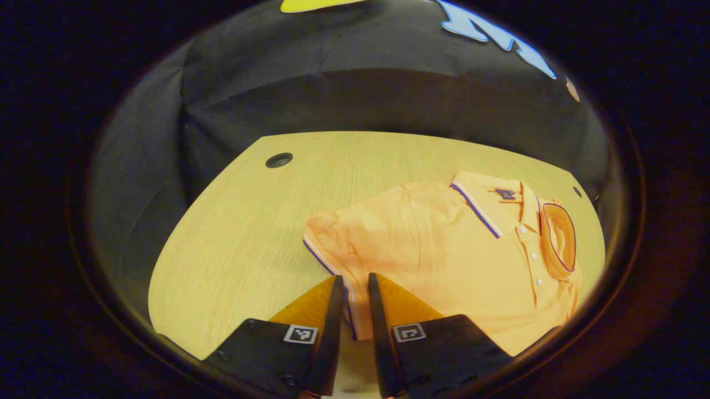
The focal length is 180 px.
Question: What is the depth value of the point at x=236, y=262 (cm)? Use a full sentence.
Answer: Measured from the camera, the point at x=236, y=262 is 16.3 centimeters away.

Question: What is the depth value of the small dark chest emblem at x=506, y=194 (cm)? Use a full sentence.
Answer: Measured from the camera, the small dark chest emblem at x=506, y=194 is 22.6 centimeters away.

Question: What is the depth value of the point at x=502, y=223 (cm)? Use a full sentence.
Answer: Measured from the camera, the point at x=502, y=223 is 18.3 centimeters away.

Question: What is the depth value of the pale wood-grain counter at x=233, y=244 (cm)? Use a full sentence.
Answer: Measured from the camera, the pale wood-grain counter at x=233, y=244 is 18.0 centimeters away.

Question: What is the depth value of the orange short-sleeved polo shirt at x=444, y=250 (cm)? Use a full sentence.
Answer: Measured from the camera, the orange short-sleeved polo shirt at x=444, y=250 is 16.9 centimeters away.

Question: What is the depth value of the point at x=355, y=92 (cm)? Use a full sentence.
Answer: Measured from the camera, the point at x=355, y=92 is 33.5 centimeters away.

